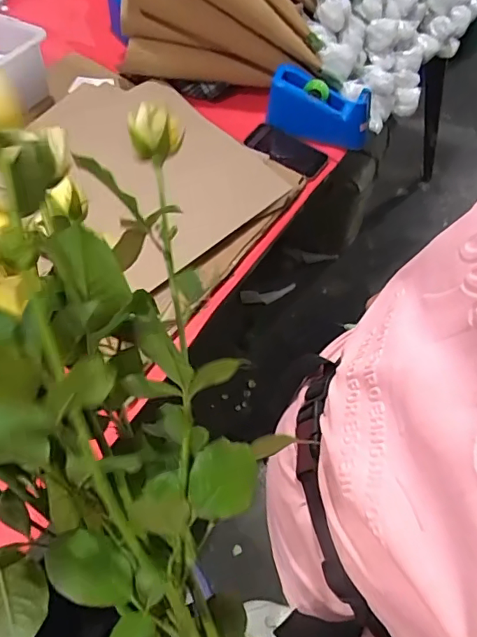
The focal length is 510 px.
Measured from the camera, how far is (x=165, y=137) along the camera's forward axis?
0.248 meters

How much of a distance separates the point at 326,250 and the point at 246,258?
1.068 metres

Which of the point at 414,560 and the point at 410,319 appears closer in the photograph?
the point at 414,560

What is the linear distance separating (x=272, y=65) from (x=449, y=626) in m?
1.057

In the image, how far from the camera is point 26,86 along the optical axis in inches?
41.31

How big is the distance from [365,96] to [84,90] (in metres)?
0.593

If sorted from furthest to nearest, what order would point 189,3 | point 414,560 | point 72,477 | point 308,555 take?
point 189,3 → point 308,555 → point 414,560 → point 72,477

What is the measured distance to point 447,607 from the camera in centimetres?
24.3

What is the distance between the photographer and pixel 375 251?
188.2 centimetres

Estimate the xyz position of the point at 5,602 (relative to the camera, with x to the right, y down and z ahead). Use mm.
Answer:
(-106, 129, 231)

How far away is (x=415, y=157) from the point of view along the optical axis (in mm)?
1912

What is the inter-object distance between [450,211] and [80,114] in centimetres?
149.6

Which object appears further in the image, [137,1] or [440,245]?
[137,1]

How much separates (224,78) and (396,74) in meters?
0.370

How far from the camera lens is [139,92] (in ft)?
3.608

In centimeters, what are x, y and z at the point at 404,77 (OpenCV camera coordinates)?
(36.1, -52.3, 109.7)

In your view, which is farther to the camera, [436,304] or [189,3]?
[189,3]

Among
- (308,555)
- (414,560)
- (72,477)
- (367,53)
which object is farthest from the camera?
(367,53)

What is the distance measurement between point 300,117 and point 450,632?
943 mm

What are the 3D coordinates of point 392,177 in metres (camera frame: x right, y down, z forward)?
(0.579, -0.532, 1.906)

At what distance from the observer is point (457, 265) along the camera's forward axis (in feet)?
1.019

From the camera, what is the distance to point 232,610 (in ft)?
0.847

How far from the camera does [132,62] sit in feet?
3.569
